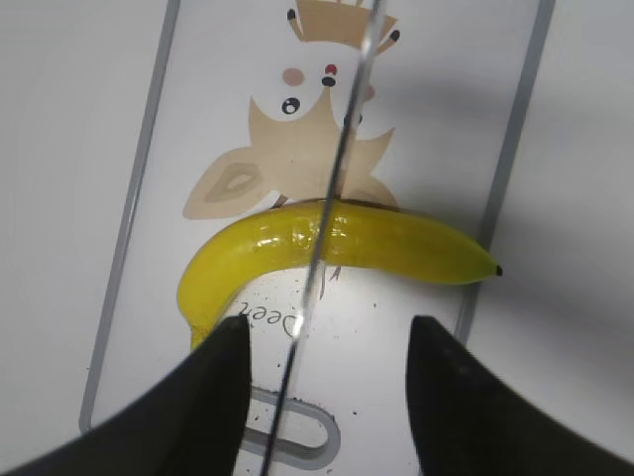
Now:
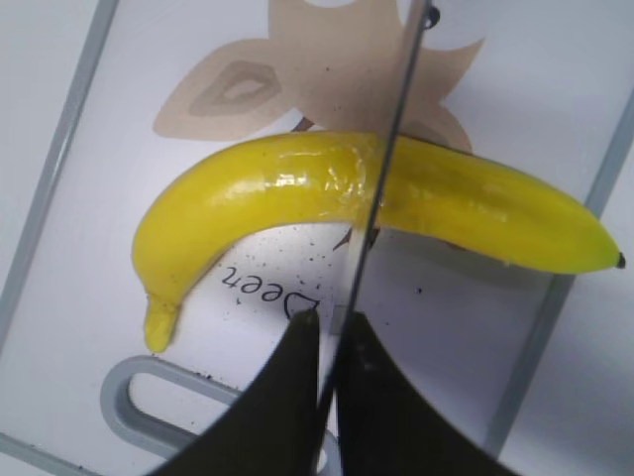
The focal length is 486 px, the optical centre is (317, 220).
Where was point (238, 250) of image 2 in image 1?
[247, 290]
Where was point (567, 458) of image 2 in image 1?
hidden
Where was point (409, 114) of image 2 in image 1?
[351, 184]
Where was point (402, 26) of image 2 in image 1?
[339, 128]
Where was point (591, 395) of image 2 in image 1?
[511, 367]
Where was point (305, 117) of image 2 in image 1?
[282, 194]
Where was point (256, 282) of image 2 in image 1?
[262, 311]
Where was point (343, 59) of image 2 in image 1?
[302, 154]
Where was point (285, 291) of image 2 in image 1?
[283, 315]
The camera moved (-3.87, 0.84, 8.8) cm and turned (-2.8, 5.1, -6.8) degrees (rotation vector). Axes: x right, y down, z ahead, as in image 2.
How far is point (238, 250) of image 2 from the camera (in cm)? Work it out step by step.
In image 1: (247, 290)
Lens distortion: small
Corrected for the turn = (247, 290) rotated by (2.8, -5.1, 6.8) degrees = (196, 256)
Parallax in x = 196 - 238 = -42 px
Pixels from centre = 196 - 317 = -121 px
Depth = (focal length * move right - pixels from centre * move ahead) / parallax = (486 * (-3.87) - (-121) * 8.8) / (-42) = (-1880.82 - (-1064.8)) / (-42) = -816.02 / (-42) = 19.4 cm
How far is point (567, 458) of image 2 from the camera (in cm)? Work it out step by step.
In image 1: hidden, so can't triangulate
Depth by eye ~ 20.7 cm
